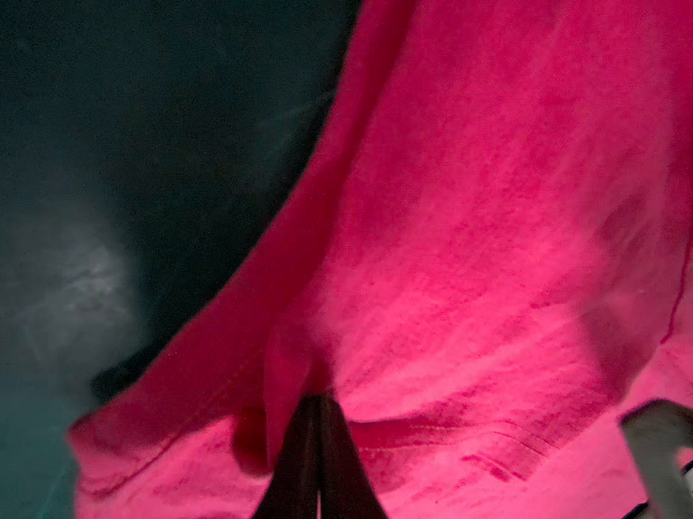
- the surface at (571, 197) depth value: 0.089 metres.
- more distant: the surface at (375, 291) or the surface at (583, 341): The surface at (583, 341).
- foreground pick, the surface at (300, 101) vs the surface at (525, 303): The surface at (300, 101).
- depth to the surface at (418, 218): 0.076 metres.
- camera depth of the surface at (403, 347): 0.093 metres.
